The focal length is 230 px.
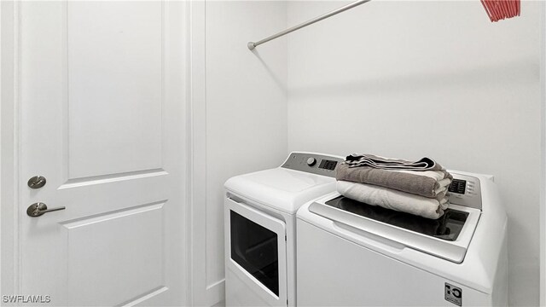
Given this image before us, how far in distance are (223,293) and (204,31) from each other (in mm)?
1756

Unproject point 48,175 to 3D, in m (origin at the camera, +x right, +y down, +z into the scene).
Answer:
(-1.03, 0.10, 1.05)

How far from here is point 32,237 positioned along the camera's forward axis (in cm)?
103

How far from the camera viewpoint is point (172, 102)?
1.40m

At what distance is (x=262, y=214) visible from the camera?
3.71 feet

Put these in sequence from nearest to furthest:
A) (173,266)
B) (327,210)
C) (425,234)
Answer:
1. (425,234)
2. (327,210)
3. (173,266)

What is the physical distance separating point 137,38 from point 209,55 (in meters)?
0.40

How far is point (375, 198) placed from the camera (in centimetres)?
86

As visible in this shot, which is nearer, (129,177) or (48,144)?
(48,144)

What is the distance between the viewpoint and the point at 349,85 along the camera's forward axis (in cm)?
159

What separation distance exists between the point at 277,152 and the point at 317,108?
49 cm

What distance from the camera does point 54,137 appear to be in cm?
106

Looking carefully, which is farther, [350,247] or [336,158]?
[336,158]

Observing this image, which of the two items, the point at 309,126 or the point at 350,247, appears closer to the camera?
the point at 350,247

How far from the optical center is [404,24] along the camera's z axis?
1324 millimetres

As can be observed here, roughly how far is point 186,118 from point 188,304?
1.18 meters

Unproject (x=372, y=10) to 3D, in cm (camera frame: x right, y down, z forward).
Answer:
(63, -91, 146)

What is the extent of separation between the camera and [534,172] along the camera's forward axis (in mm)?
1007

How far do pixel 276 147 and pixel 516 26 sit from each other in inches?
58.8

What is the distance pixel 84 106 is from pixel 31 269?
30.7 inches

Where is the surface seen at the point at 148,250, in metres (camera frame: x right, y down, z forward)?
(-0.73, 0.57, 1.35)

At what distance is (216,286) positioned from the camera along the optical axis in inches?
61.3

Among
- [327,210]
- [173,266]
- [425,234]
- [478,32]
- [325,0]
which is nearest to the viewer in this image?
[425,234]
